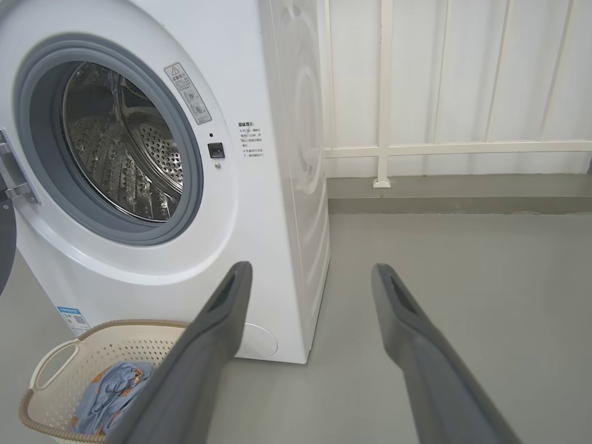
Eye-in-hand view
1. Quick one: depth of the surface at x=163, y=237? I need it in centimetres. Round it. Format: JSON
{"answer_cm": 54}
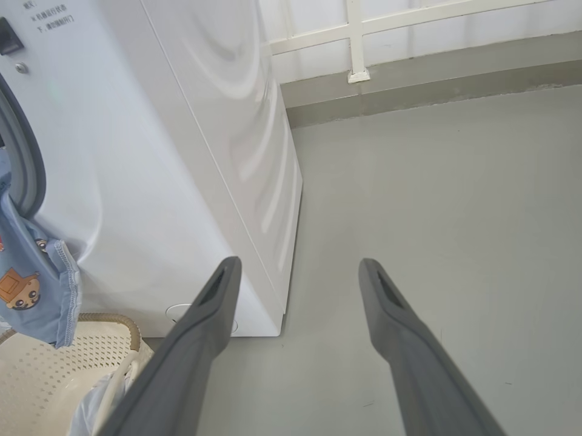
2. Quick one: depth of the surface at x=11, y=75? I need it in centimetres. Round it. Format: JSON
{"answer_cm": 22}
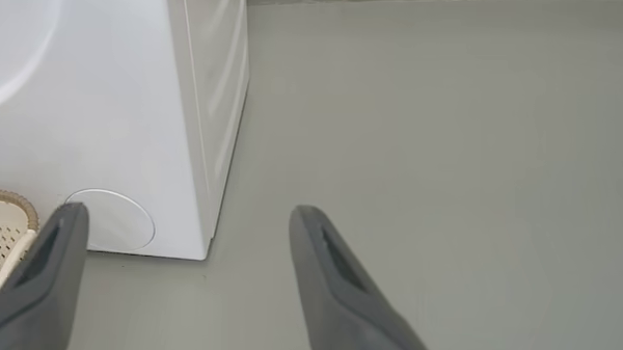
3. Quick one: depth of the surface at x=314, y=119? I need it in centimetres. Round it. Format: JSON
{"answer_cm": 81}
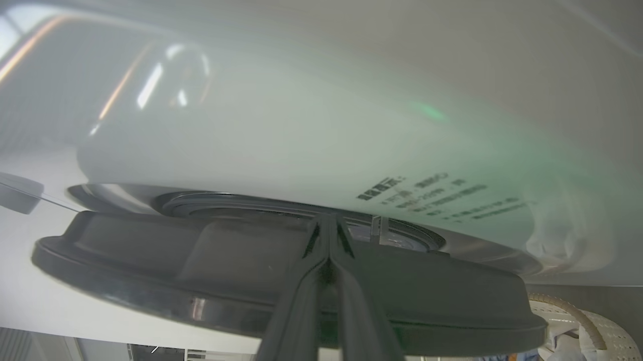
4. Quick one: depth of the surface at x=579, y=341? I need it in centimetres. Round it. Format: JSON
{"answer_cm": 32}
